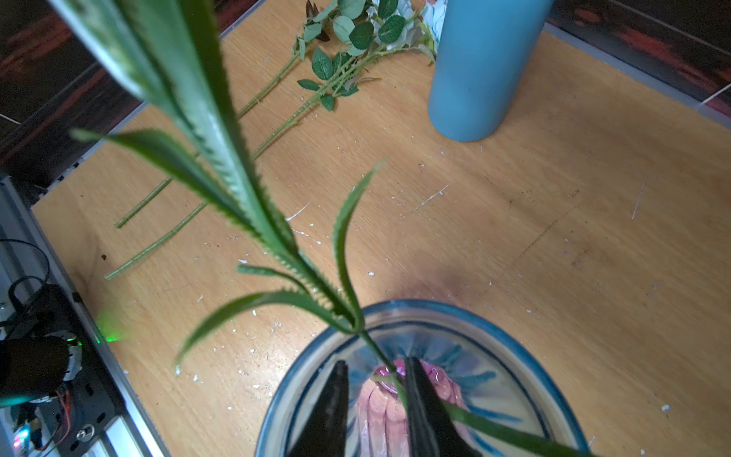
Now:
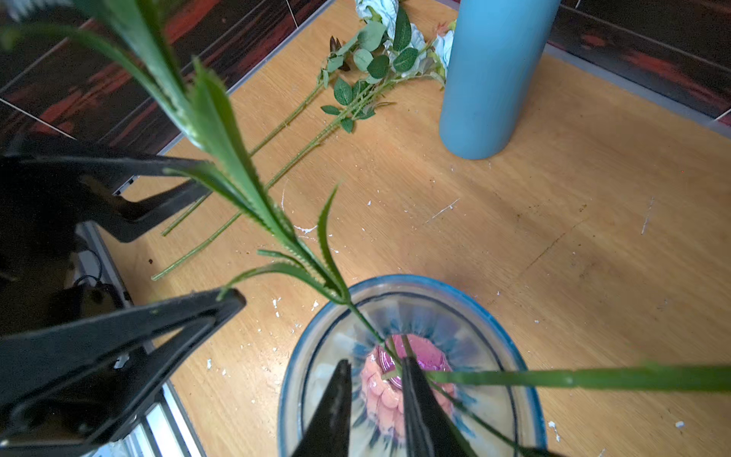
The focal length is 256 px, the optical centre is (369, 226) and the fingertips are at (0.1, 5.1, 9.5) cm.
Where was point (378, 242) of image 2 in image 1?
[364, 231]
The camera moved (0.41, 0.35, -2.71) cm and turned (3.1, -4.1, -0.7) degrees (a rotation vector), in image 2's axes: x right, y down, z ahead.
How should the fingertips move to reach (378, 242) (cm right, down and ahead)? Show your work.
Same point in image 1: (364, 231)
Lens distortion: small
With the camera's turn undone = (364, 231) rotated by (-3.1, 4.1, 0.7) degrees = (382, 245)
Disparity in x = 382 − 378 = 4 px, too small to triangulate
Depth by eye ≈ 34.9 cm
Right of the camera ≈ 1.2 cm
Down from the camera ≈ 2.0 cm
Offset = (right, down, depth) − fingertips = (1.2, 2.0, 34.9) − (0.1, 5.1, 9.5) = (1.1, -3.1, 25.4) cm
Would closing now pinch that exact spot? no
